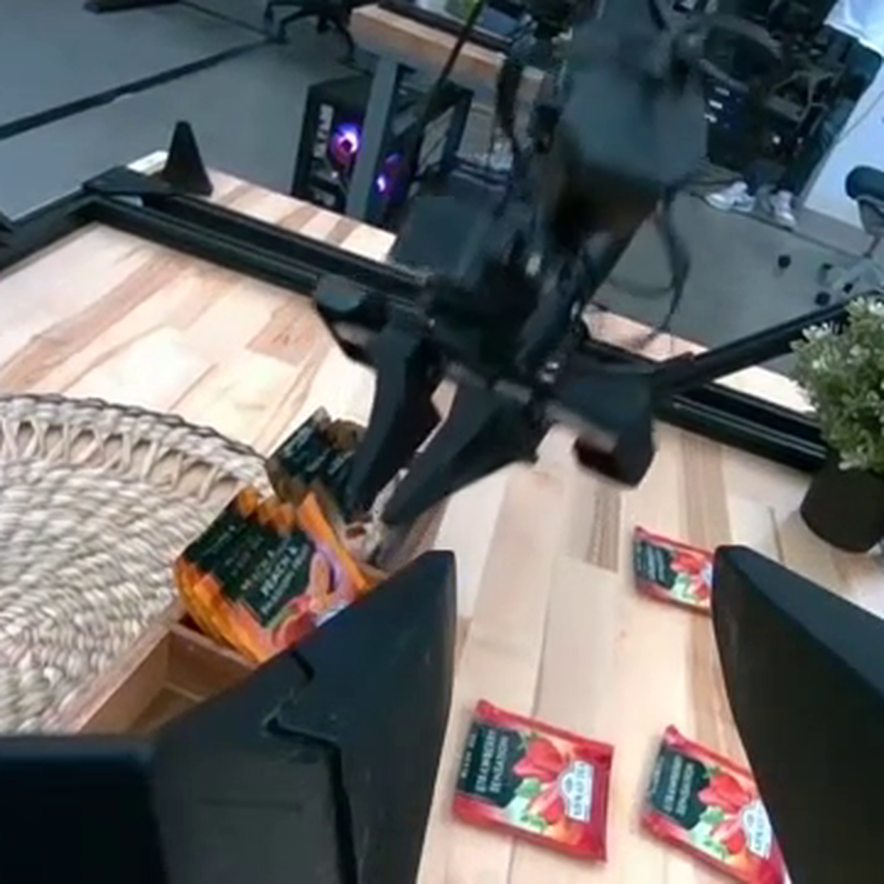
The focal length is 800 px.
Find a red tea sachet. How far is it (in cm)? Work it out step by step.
Position in the image: (531, 769)
Opposite edges: (463, 757), (606, 803)
Apparent size = √((606 - 463)² + (803 - 757)²) = 150 px
Real size ≈ 7.3 cm
Distance = focal length · real size / apparent size = 800 · 7.3 / 150 = 38.9 cm
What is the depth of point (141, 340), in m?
0.57
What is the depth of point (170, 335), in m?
0.58
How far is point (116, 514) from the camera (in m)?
0.43
